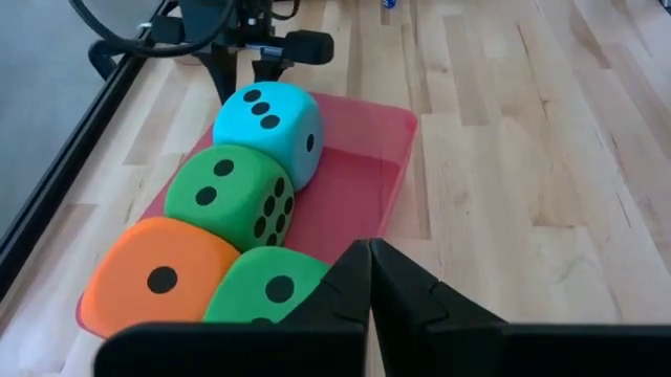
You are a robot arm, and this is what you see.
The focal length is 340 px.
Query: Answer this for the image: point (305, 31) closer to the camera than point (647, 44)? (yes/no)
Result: Yes
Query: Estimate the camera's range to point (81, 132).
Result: That's 421 mm.
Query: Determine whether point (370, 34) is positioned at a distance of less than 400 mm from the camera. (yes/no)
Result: No
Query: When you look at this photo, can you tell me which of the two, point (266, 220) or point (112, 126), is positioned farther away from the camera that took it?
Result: I'd go with point (112, 126).
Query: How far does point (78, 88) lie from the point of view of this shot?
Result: Depth: 2121 mm.
